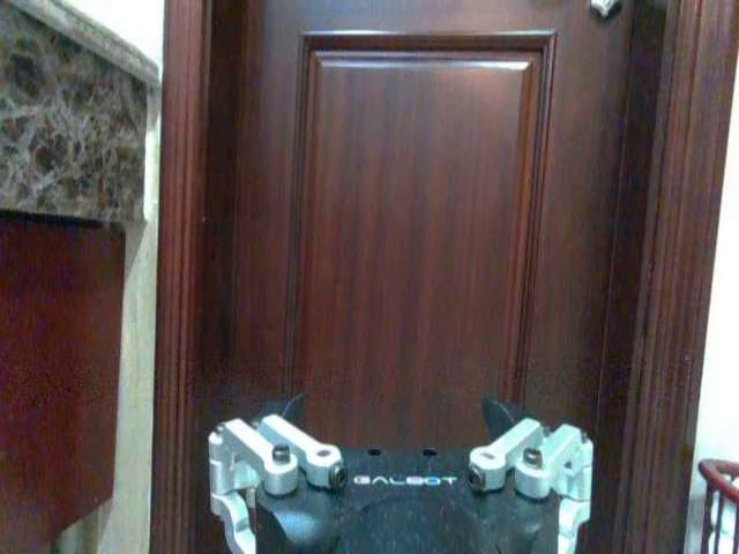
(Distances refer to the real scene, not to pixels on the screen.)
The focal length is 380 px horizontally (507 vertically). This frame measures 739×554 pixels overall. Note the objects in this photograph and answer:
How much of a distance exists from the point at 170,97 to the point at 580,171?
2.223 ft

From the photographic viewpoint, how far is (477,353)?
0.65m

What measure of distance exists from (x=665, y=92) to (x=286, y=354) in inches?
26.08

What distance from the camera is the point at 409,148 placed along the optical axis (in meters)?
0.66

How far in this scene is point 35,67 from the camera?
45.4 centimetres

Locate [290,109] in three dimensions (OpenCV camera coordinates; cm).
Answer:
(-16.0, -23.9, 69.2)

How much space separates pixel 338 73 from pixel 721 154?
1.865 feet

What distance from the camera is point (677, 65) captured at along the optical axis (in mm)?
496

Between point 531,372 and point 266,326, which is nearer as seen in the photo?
point 531,372

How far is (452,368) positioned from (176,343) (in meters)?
0.47

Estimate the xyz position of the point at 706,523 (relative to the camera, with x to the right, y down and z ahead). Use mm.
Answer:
(396, 219, 452)

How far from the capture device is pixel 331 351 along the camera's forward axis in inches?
27.22

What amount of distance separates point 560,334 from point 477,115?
31.0 cm

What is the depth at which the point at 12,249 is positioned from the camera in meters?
0.47

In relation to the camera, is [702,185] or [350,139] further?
[350,139]

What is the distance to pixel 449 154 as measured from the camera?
64.9 cm

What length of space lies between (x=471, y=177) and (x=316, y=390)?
0.40 meters

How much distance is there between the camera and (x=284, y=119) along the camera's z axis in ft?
2.28

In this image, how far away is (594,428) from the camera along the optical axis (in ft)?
1.98

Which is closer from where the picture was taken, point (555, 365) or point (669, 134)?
point (669, 134)

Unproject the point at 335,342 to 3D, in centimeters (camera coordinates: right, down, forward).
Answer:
(-7.6, 8.4, 69.0)
